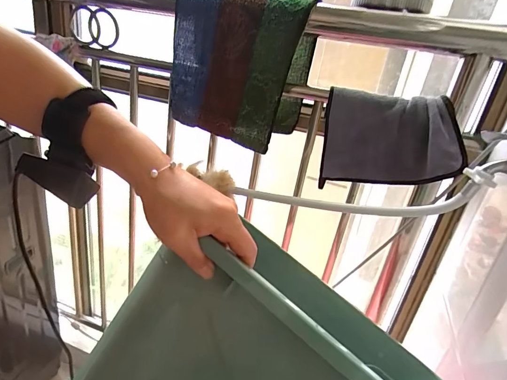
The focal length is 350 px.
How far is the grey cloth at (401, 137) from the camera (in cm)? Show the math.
Edge pixels: (321, 152), (466, 152)
Physical size ≈ 27.6 cm
Size in the image = 466 − 321 = 145 px
Depth = focal length × physical size ÷ size in the image = 350 × 27.6 ÷ 145 = 66.6 cm
